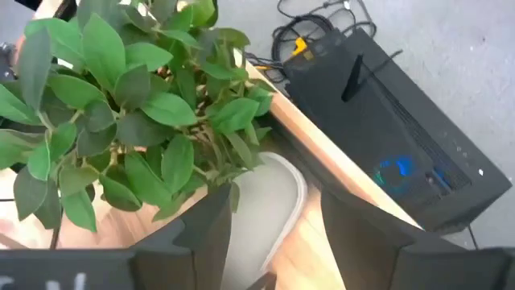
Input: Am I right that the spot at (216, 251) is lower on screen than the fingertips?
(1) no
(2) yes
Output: (2) yes
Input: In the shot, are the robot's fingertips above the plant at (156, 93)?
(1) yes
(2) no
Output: (2) no
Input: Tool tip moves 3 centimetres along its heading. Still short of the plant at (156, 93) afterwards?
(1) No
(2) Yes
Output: (2) Yes
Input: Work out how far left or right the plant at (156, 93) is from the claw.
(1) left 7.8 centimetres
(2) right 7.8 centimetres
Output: (1) left 7.8 centimetres
